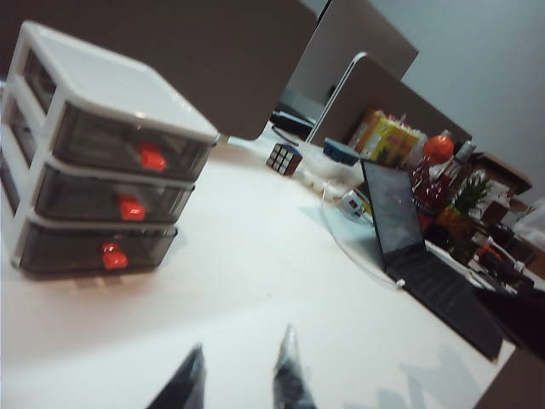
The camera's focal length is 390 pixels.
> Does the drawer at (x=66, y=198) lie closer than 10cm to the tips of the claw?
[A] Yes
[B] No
[B] No
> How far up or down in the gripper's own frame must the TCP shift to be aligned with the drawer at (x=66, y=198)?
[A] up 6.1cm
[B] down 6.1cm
[B] down 6.1cm
